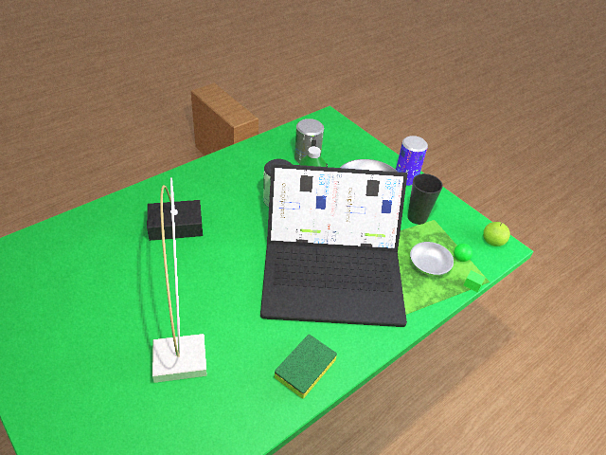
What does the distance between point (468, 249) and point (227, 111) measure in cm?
145.6

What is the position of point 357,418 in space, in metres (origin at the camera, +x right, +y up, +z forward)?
(0.179, -0.626, 1.771)

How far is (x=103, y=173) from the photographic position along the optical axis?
8.296 feet

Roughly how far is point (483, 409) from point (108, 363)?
1312 millimetres

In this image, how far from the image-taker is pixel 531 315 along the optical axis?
2.121 m

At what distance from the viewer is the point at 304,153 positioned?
1.458 metres

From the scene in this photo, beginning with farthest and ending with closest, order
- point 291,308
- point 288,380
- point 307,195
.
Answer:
point 307,195
point 291,308
point 288,380

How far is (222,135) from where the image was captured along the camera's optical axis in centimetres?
242.2

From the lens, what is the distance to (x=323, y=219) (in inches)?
48.97

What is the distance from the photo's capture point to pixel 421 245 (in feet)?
4.197

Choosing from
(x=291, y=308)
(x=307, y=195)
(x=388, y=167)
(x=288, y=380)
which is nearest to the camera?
(x=288, y=380)

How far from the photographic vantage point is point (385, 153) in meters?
1.560

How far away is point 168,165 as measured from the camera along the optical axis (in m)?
2.605

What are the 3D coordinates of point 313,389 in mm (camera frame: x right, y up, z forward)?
(21, -306, 1023)

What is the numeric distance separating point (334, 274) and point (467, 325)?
1.057m

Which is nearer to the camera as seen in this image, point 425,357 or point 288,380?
point 288,380

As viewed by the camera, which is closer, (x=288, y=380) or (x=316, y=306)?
(x=288, y=380)

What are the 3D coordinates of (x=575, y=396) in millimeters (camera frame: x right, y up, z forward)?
(949, -589, 1883)

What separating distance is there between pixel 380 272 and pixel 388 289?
0.164ft

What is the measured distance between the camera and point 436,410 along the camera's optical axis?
71.24 inches

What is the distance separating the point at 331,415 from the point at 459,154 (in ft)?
5.354

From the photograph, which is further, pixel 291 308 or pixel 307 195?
pixel 307 195

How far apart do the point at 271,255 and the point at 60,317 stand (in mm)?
458
